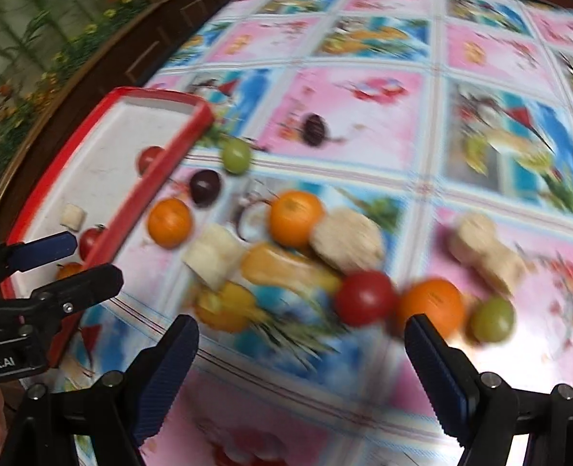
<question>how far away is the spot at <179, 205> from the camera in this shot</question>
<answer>about 199mm</answer>
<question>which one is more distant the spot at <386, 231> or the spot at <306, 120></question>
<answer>the spot at <306, 120></answer>
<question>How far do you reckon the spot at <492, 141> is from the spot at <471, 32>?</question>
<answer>about 198mm</answer>
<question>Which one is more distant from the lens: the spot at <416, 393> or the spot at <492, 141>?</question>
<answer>the spot at <492, 141></answer>
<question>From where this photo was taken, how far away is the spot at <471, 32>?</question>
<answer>about 244mm</answer>
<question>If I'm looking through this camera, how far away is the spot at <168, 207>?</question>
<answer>about 195mm</answer>
